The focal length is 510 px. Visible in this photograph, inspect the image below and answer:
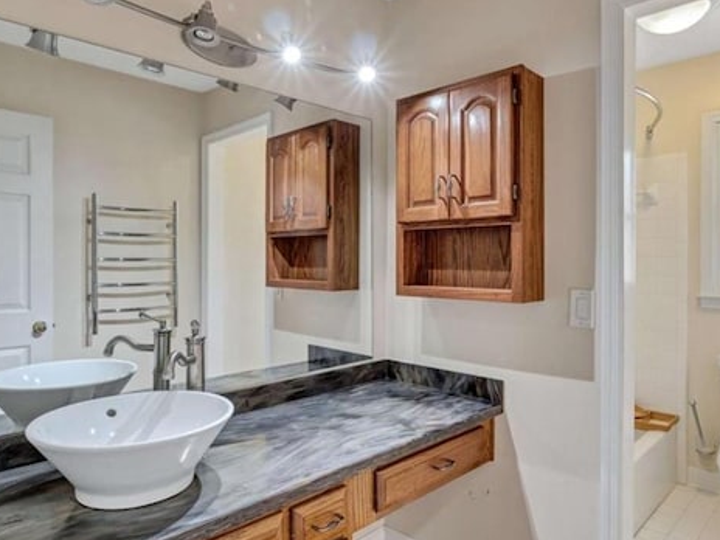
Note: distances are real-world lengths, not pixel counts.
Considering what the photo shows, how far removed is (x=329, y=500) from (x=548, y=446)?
85 centimetres

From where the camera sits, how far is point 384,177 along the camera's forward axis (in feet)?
7.35

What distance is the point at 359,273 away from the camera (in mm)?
2197

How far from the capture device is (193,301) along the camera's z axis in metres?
1.71

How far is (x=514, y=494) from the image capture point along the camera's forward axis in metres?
1.81

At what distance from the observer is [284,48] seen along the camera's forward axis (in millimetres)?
1899

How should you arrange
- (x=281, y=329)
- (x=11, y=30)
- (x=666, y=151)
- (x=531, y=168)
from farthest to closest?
(x=666, y=151), (x=281, y=329), (x=531, y=168), (x=11, y=30)

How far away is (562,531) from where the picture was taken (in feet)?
5.48

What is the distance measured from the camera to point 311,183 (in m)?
2.01

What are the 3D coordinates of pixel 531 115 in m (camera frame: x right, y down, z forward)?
(0.57, -0.51, 1.67)

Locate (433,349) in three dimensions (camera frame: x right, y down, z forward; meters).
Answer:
(0.30, 0.33, 2.06)

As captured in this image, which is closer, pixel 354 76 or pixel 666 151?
pixel 354 76

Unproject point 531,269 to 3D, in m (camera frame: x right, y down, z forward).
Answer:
(0.56, 0.00, 1.65)

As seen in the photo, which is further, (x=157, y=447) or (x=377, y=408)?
(x=377, y=408)

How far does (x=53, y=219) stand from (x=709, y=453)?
326 cm

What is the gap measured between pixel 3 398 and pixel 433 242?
145 centimetres

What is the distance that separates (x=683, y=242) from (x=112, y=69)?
288 centimetres

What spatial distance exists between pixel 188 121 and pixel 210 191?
23 centimetres

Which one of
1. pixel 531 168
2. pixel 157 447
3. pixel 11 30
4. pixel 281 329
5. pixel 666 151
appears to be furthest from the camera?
pixel 666 151

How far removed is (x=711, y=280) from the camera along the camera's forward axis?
2.71 metres

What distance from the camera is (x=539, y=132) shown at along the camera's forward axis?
1.70m

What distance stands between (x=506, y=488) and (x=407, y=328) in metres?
0.72

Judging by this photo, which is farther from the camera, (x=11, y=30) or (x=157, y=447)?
(x=11, y=30)
